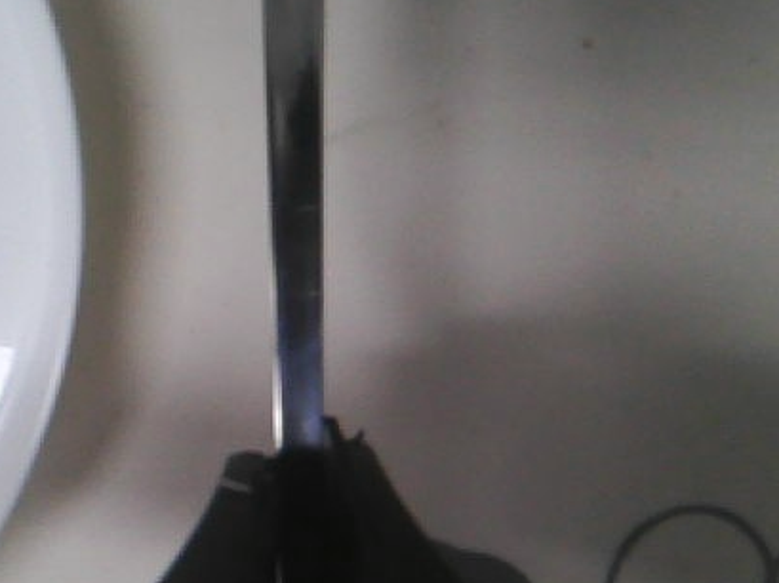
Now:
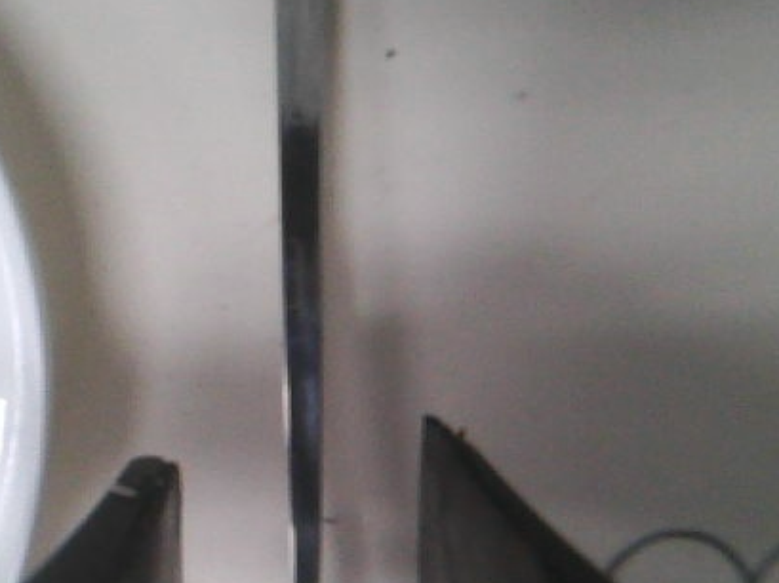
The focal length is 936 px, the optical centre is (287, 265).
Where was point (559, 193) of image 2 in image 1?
[618, 149]
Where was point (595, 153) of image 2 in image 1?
[660, 111]
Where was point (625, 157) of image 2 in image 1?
[691, 118]
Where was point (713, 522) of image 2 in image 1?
[738, 502]
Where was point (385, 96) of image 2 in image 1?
[449, 32]
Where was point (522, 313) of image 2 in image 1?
[566, 270]
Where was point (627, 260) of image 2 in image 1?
[681, 225]
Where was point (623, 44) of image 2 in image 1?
[702, 2]
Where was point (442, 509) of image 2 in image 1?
on the gripper
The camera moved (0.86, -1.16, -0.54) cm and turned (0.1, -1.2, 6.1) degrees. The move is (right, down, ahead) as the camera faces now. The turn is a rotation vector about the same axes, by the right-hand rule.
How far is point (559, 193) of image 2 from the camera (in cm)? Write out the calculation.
In image 1: (618, 149)
Lens distortion: small
Corrected for the turn = (618, 149) rotated by (-0.1, 1.2, -6.1) degrees = (626, 114)
Shift in y = 114 − 193 = -79 px
Pixels from centre = 114 − 265 = -151 px
Depth = (focal length × move down − pixels from centre × move ahead) ÷ shift = (936 × (-1.16) − (-151) × (-0.54)) ÷ (-79) = (-1085.76 − 81.54) ÷ (-79) = -1167.3 ÷ (-79) = 14.8 cm
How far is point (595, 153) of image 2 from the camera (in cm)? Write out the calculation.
In image 1: (660, 111)
Lens distortion: small
Corrected for the turn = (660, 111) rotated by (-0.1, 1.2, -6.1) degrees = (664, 71)
Shift in y = 71 − 153 = -82 px
Pixels from centre = 71 − 265 = -194 px
Depth = (focal length × move down − pixels from centre × move ahead) ÷ shift = (936 × (-1.16) − (-194) × (-0.54)) ÷ (-82) = (-1085.76 − 104.76) ÷ (-82) = -1190.52 ÷ (-82) = 14.5 cm
